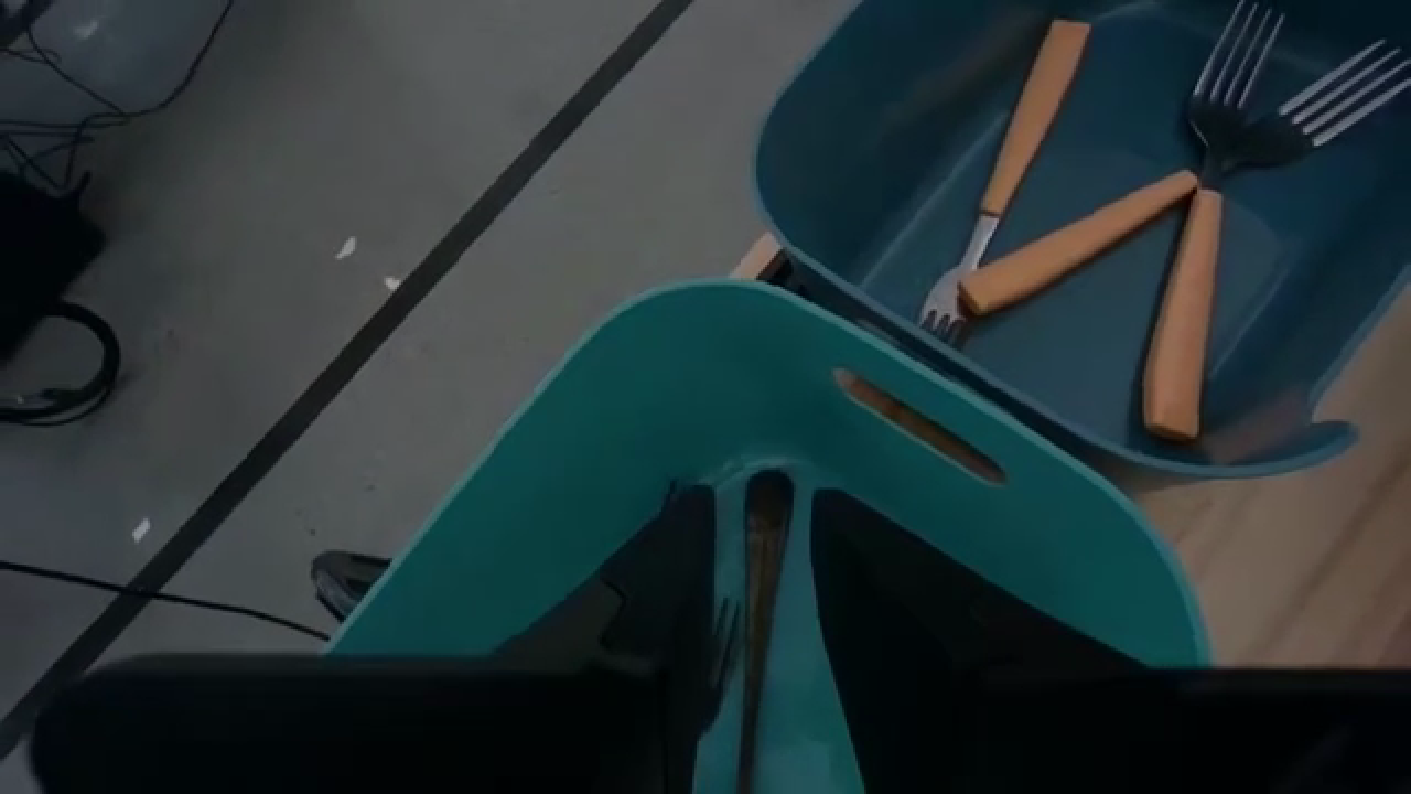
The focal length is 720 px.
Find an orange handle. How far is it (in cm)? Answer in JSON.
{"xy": [1050, 256], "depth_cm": 30.4}
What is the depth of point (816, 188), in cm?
27.5
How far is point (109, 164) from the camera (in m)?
1.893
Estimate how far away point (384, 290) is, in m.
1.522
